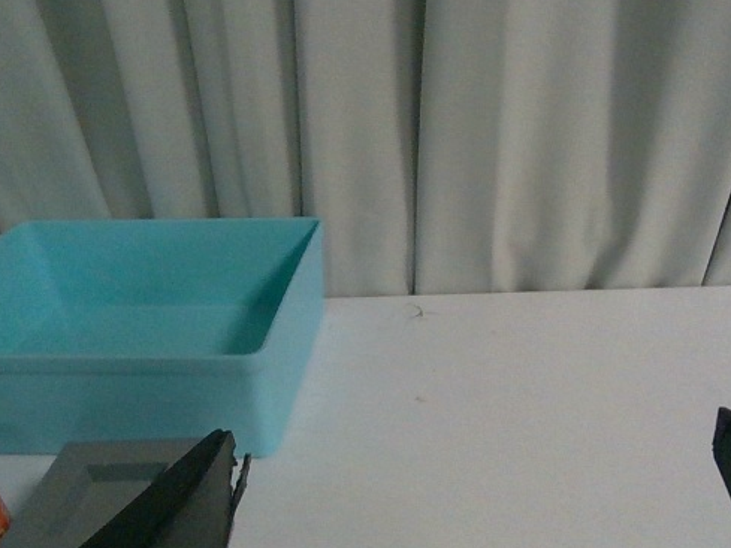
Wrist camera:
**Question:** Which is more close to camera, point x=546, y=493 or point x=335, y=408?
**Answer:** point x=546, y=493

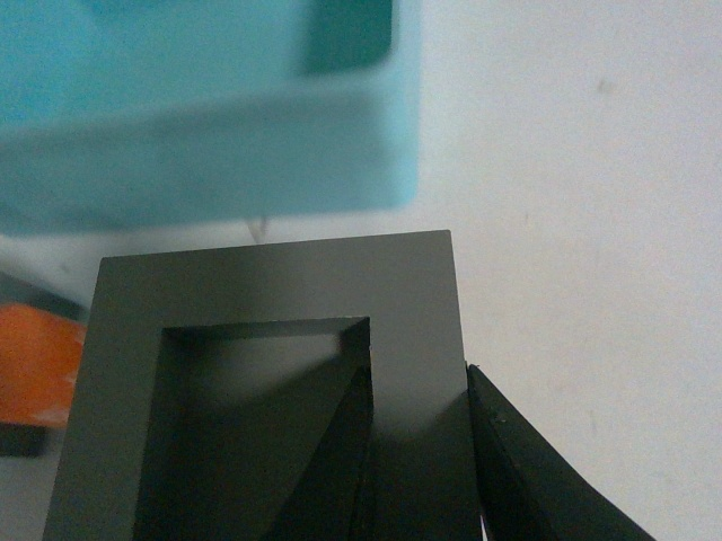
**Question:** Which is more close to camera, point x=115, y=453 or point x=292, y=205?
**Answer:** point x=115, y=453

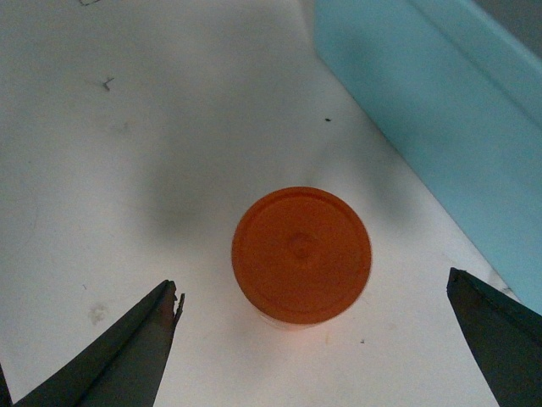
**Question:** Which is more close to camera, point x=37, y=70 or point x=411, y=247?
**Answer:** point x=411, y=247

